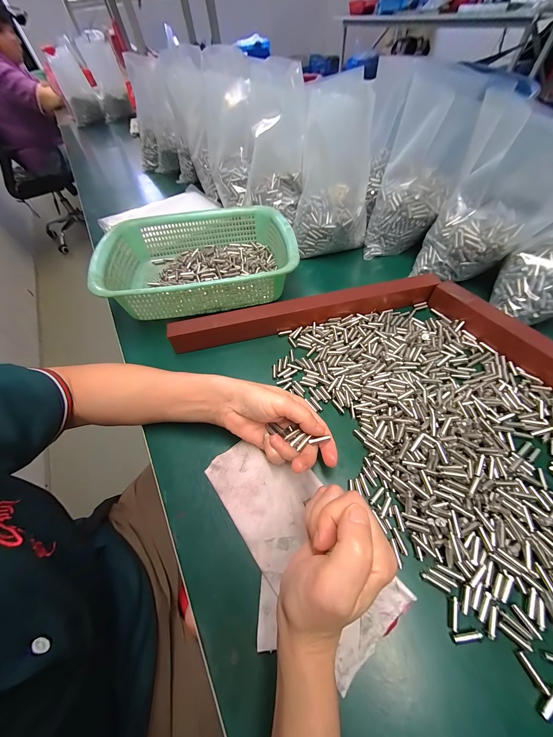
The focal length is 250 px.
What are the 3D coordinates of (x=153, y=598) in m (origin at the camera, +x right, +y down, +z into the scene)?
(-0.166, 0.310, 0.338)

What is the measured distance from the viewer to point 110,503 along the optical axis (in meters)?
0.440

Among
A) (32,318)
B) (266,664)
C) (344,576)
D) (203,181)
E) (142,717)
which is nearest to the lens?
(344,576)

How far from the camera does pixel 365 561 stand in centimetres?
13.0

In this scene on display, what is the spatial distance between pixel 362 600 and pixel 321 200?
514mm

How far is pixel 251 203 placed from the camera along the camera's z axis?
0.482 meters

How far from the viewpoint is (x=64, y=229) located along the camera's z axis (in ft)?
6.494

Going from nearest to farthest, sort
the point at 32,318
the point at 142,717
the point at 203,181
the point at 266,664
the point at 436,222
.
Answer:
the point at 266,664
the point at 142,717
the point at 436,222
the point at 203,181
the point at 32,318

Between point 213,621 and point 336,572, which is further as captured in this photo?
point 213,621

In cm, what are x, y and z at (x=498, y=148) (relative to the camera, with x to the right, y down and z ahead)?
(26.9, -26.8, 30.5)

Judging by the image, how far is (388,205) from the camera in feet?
1.391

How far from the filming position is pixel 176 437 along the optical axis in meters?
0.291

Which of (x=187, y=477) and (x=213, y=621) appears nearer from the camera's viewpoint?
(x=213, y=621)

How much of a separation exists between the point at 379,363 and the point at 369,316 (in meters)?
0.091

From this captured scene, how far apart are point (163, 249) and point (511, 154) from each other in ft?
1.767

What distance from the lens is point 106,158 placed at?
1019mm

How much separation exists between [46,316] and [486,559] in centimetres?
217.8

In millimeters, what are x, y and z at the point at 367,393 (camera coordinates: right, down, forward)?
(109, 30, 300)

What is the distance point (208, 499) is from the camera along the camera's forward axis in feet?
0.830

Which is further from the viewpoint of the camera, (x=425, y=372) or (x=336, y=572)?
(x=425, y=372)

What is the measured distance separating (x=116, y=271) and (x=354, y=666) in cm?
52.3

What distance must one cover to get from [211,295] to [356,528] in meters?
0.329

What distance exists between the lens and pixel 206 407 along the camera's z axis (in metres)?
0.260
